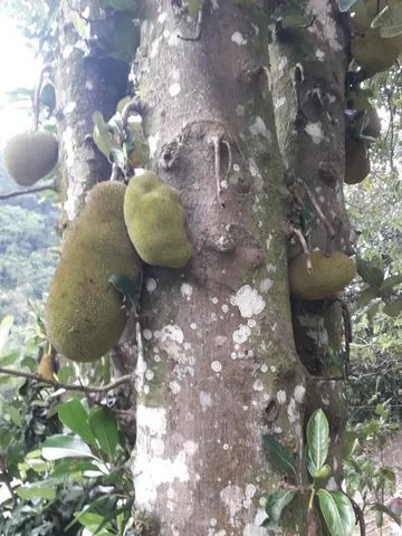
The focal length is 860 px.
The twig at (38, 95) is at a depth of 2.2 meters.
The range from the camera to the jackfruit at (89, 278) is 1.7 meters.
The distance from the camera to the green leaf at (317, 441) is 1.6 meters.
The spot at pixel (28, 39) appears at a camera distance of 2.4 meters.
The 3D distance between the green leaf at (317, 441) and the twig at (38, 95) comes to 1.2 meters.
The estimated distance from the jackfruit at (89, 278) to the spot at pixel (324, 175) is 0.7 meters.
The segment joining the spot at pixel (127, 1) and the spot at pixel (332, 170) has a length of 0.6 meters.
